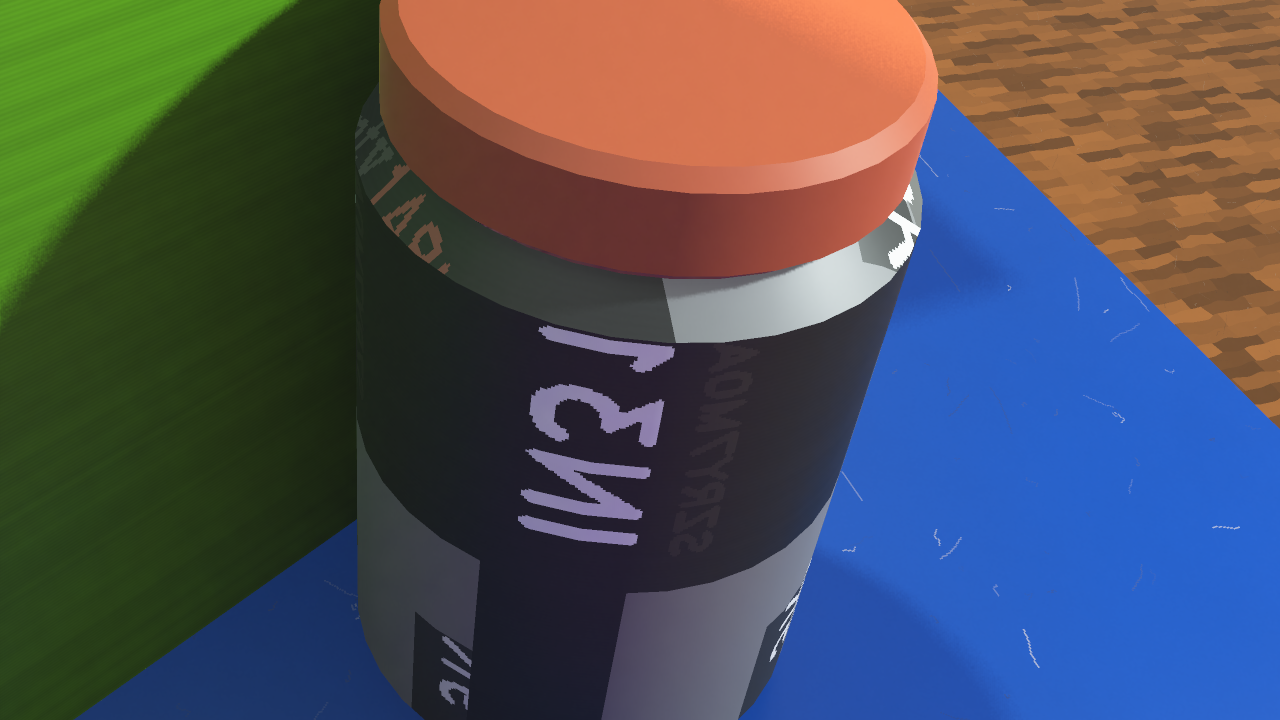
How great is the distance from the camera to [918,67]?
0.544 ft

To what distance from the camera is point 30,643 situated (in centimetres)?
19.8

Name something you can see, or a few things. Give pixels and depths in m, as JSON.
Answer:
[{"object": "jar", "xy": [617, 336], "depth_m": 0.154}]

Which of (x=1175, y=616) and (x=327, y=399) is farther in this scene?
(x=1175, y=616)

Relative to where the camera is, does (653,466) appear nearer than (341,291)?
Yes

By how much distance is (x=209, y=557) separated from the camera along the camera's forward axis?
0.727ft

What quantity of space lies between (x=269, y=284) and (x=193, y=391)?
1.8 centimetres

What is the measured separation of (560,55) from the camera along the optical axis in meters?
0.157

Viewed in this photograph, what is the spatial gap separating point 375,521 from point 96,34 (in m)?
0.078

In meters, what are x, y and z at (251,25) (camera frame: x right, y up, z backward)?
(-0.047, 0.041, -0.171)

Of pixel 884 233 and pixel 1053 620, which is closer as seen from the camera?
pixel 884 233

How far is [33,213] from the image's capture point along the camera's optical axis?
0.160 meters

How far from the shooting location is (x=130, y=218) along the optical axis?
0.564 ft

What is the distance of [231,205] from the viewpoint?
7.27 inches

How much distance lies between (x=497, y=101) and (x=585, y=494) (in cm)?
5.0

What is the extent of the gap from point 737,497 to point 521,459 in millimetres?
28

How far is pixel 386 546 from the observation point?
0.656ft

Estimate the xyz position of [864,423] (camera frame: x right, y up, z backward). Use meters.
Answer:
(0.046, -0.013, -0.287)
